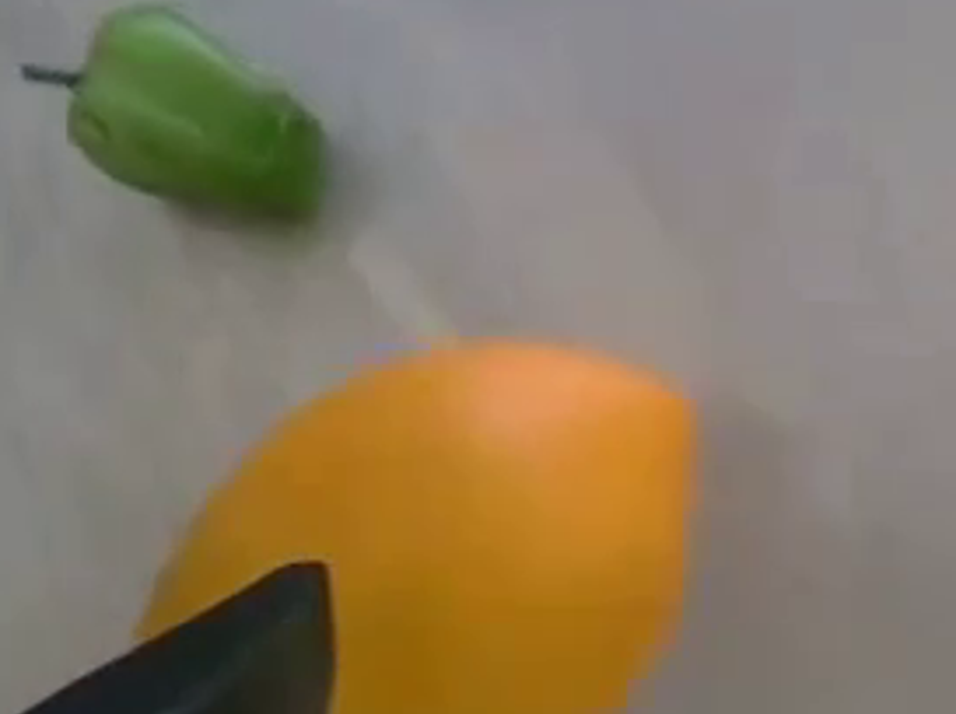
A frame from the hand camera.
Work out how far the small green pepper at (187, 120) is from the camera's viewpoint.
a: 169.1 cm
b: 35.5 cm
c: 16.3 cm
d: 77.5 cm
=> c: 16.3 cm
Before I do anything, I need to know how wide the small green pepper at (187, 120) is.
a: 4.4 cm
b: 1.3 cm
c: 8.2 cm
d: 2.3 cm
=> d: 2.3 cm
